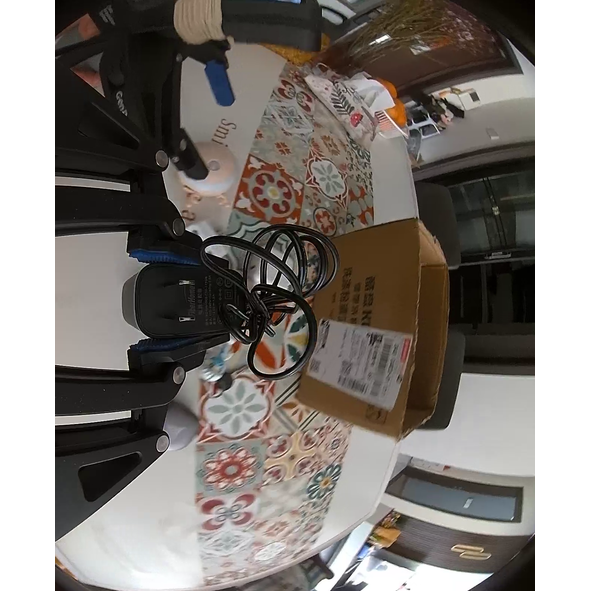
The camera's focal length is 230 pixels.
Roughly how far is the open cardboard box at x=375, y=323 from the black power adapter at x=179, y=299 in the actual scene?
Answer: 19.1 cm
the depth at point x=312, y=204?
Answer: 33.4 cm
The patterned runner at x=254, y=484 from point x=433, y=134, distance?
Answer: 236.3 cm
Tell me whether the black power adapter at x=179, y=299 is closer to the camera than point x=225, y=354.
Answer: yes
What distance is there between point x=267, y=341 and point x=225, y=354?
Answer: 6.4 cm
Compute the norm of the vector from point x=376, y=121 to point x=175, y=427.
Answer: 66.9 cm
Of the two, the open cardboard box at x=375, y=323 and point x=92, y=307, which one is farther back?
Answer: the open cardboard box at x=375, y=323
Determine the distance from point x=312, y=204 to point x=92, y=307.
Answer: 31.8 cm
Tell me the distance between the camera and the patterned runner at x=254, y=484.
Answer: 23.9 cm
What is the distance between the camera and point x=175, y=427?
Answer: 16.7 cm
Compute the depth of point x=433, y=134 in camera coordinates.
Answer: 135.7 cm
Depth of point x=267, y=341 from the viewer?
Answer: 27.0 cm
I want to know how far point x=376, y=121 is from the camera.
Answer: 41.3 cm
